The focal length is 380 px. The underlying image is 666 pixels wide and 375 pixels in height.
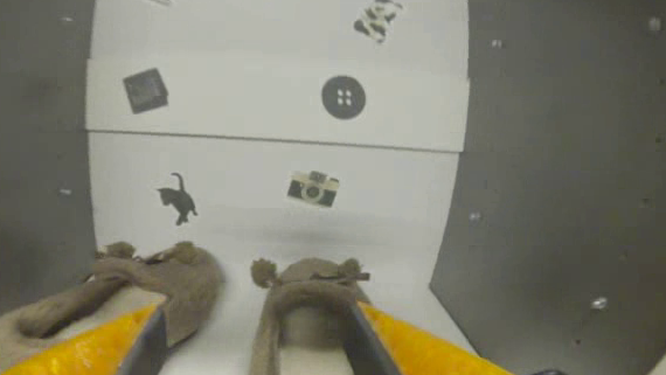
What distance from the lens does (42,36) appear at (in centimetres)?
19.2

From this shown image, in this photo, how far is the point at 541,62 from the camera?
0.217m

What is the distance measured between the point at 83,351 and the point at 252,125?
253mm

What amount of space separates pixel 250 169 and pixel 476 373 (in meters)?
0.267

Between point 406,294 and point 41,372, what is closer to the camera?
point 41,372

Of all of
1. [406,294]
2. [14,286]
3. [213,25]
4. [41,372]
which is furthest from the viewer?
[406,294]

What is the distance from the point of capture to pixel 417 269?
1.207 feet

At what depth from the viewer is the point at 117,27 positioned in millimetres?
270

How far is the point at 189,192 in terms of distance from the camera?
32.0 cm

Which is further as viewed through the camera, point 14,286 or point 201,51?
point 201,51

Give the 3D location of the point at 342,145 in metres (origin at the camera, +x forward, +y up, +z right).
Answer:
(0.327, 0.042, 0.009)

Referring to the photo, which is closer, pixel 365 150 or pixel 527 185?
pixel 527 185

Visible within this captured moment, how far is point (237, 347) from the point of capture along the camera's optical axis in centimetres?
24.2

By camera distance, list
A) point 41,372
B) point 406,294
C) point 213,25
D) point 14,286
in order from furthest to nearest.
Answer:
point 406,294, point 213,25, point 14,286, point 41,372

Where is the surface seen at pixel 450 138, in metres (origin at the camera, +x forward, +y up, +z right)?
(0.337, 0.050, 0.111)

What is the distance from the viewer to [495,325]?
24.6cm

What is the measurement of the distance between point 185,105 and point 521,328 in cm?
33.3

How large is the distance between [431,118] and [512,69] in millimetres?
97

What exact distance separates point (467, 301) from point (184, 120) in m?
0.304

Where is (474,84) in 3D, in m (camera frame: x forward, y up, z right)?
(0.315, 0.103, 0.134)

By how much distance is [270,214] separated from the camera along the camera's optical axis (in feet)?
1.097

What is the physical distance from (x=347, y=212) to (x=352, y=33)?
18.3 cm

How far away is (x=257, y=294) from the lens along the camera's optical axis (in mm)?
322
